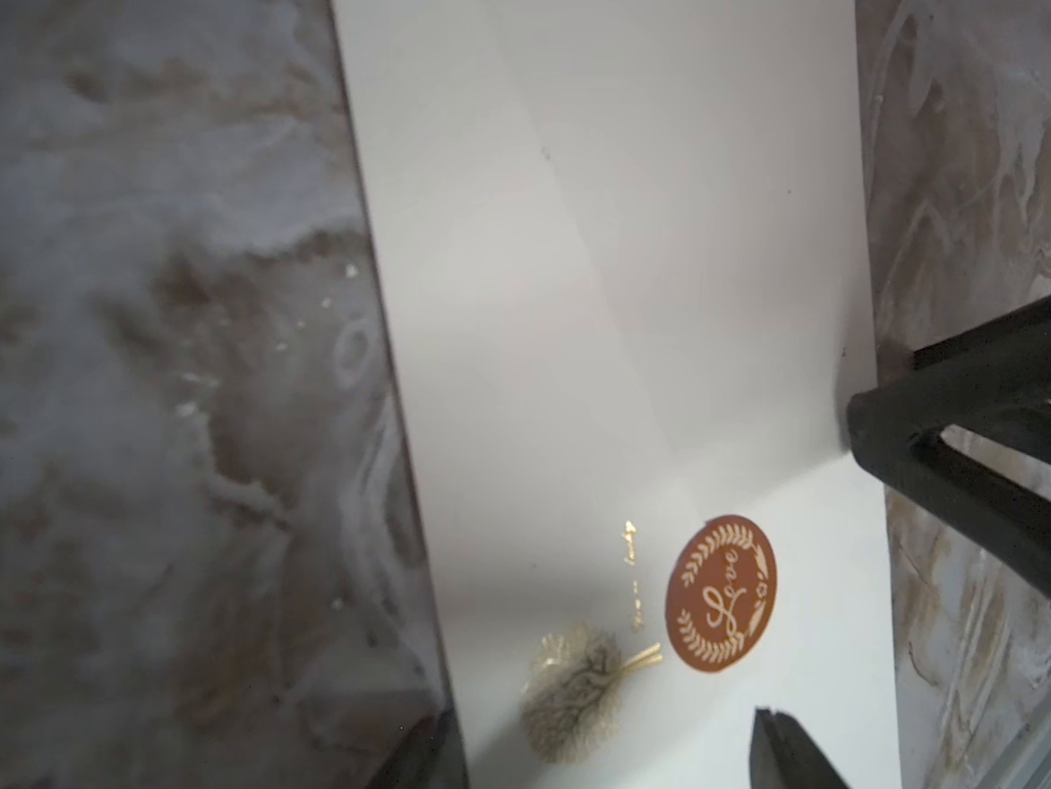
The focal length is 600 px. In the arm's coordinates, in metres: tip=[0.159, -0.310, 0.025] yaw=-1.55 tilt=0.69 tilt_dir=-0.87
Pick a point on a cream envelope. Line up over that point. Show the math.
Cream envelope: at (603, 112)
Where the gripper would land: (563, 703)
Offset right in the image ~ 0.009 m
Offset up in the image ~ 0.098 m
Image right, in the arm's axes = (cos(yaw), sin(yaw)) = (cos(-1.55), sin(-1.55)) = (0.021, -1.000)
Image up, in the arm's axes = (-sin(yaw), cos(yaw)) = (1.000, 0.021)
Move = offset right * image right + offset up * image up = 0.009 * (0.021, -1.000) + 0.098 * (1.000, 0.021) = (0.098, -0.007) m
New position = tip + move = (0.159, -0.310) + (0.098, -0.007) = (0.257, -0.317) m
Distance to move = sqrt(0.098**2 + (-0.007)**2) = 0.098 m
Already lined up (within 0.02 m)? 0.098 >= 0.02, so no
